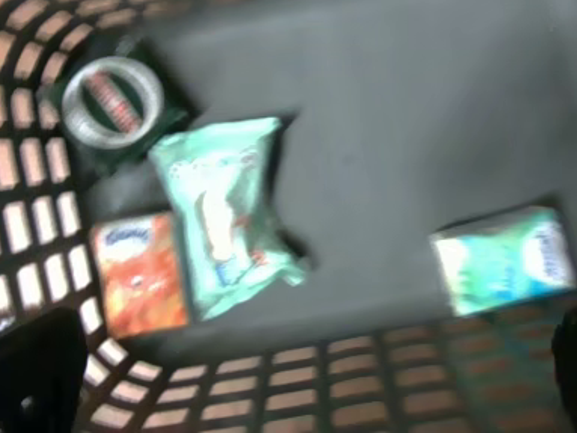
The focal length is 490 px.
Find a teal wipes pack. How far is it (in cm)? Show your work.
Position in the image: (210, 160)
Edges: (211, 126), (258, 290)
Size in pixels = √((258 - 211)² + (290 - 126)²) = 171 px
Real size ≈ 10.7 cm
Depth = focal length × real size / size in pixels = 490 × 10.7 / 171 = 30.7 cm
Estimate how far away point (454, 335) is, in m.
0.301
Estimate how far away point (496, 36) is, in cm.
32.8
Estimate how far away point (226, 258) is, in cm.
30.0
